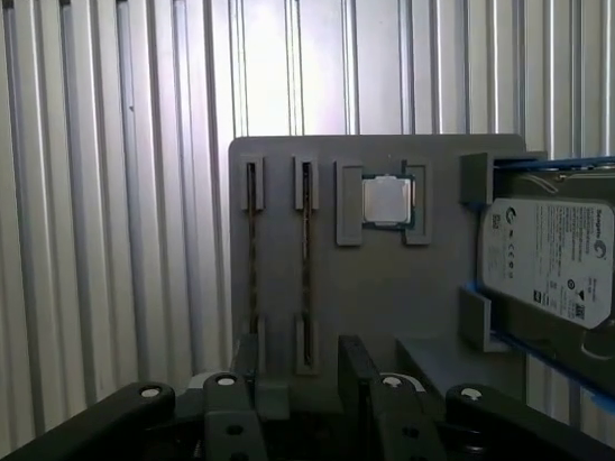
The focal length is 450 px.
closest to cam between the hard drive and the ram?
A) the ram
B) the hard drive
B
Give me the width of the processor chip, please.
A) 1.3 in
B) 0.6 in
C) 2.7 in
A
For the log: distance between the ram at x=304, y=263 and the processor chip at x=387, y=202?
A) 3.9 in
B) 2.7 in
B
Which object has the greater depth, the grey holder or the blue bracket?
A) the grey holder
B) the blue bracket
A
